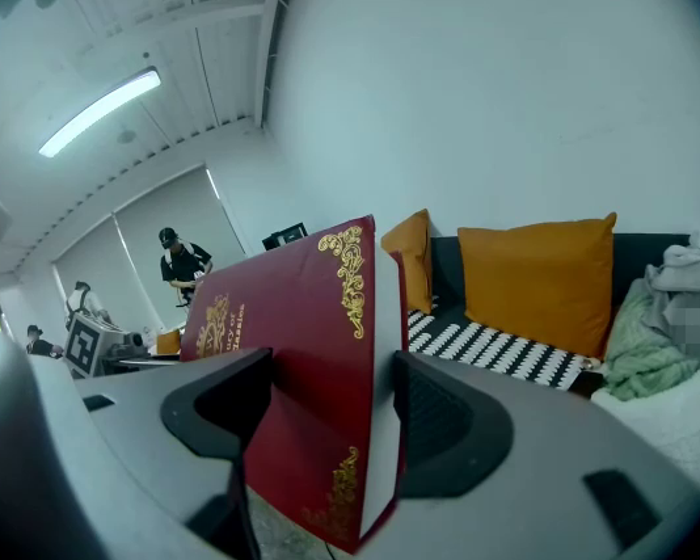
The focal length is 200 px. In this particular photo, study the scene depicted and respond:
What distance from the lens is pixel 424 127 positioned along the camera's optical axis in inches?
27.44

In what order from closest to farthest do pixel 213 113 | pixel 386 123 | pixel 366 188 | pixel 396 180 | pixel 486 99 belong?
pixel 486 99 < pixel 386 123 < pixel 396 180 < pixel 366 188 < pixel 213 113

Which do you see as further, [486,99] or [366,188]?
[366,188]

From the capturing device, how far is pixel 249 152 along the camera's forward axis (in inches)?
88.94

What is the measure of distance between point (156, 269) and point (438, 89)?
11.771 ft

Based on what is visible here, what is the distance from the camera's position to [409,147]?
0.826 m

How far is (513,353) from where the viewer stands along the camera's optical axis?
1.749ft

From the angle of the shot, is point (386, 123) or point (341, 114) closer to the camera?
point (386, 123)

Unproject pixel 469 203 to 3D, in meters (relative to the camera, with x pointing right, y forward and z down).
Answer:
(0.523, 0.748, -0.315)

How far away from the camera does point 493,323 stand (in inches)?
25.78

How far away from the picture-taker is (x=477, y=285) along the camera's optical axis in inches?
26.22

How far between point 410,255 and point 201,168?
10.012 feet

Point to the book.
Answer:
(298,369)

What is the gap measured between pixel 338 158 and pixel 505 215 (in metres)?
1.213

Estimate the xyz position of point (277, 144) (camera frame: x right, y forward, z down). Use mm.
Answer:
(-1019, 2296, -1884)

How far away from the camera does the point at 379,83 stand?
695mm

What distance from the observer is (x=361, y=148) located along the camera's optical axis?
1.107 m

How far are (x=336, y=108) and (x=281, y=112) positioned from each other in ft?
3.828
